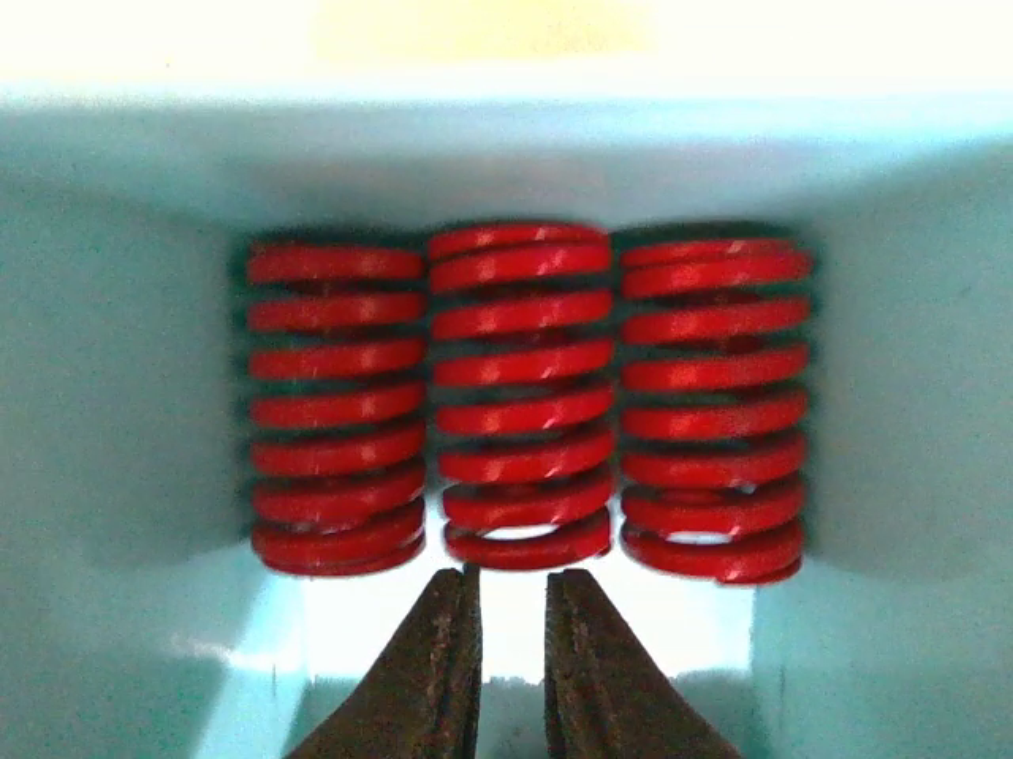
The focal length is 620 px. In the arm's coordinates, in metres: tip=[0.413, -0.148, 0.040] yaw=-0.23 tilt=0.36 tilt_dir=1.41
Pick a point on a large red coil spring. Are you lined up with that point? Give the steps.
Large red coil spring: pixel (716, 449)
Going straight down, the gripper lands at: (521, 603)
Offset right in the image ≈ 0.029 m
Offset up in the image ≈ 0.024 m
Image right, in the arm's axes = (cos(yaw), sin(yaw)) = (cos(-0.23), sin(-0.23)) = (0.974, -0.228)
Image up, in the arm's axes = (-sin(yaw), cos(yaw)) = (0.228, 0.974)
Move = offset right * image right + offset up * image up = 0.029 * (0.974, -0.228) + 0.024 * (0.228, 0.974) = (0.034, 0.017) m
Target = tip + move = (0.413, -0.148) + (0.034, 0.017) = (0.447, -0.131) m
Distance to move = sqrt(0.034^2 + 0.017^2) = 0.038 m
Lined up (within 0.02 m)? 0.038 >= 0.02, so no
